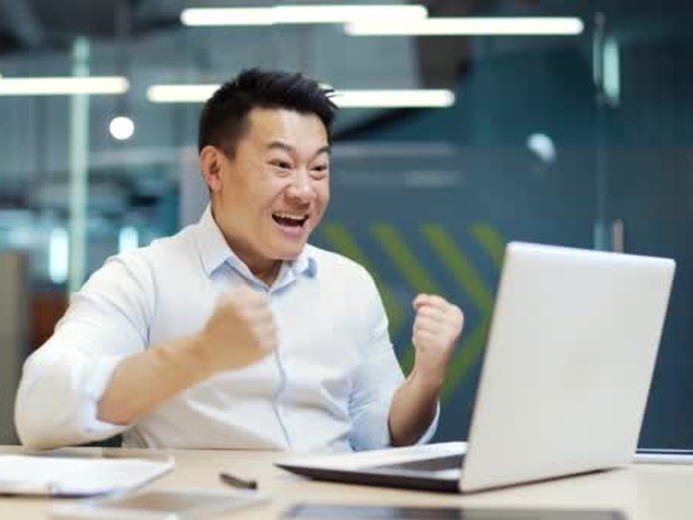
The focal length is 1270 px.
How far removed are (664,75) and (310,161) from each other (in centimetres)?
240

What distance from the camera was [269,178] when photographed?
2531 mm

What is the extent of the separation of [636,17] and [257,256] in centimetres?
254

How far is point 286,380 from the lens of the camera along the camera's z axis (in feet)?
8.04

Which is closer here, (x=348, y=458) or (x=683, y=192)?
(x=348, y=458)

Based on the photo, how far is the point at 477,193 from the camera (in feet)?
14.9

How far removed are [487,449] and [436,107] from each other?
304 centimetres

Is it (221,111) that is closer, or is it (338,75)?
(221,111)

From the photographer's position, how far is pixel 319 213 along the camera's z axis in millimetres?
2559

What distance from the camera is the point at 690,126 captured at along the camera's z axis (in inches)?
179

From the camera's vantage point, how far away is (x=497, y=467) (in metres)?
1.68

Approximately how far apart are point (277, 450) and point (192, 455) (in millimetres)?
225

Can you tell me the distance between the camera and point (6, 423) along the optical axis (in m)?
4.65

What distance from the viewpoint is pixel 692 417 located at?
4568 mm

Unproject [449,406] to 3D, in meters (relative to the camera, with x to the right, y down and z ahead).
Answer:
(0.36, 0.52, 4.50)

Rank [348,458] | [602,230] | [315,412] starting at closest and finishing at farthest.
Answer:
[348,458] → [315,412] → [602,230]

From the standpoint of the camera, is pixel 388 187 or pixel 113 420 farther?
pixel 388 187

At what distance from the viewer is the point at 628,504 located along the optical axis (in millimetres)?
1697

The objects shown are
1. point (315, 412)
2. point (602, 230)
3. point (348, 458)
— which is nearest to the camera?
point (348, 458)

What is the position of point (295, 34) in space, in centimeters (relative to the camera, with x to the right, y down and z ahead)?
(-18, -82, 462)

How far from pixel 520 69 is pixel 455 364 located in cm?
108

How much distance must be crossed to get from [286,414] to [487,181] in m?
2.25

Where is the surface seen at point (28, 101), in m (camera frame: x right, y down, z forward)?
(-1.16, -0.58, 4.65)
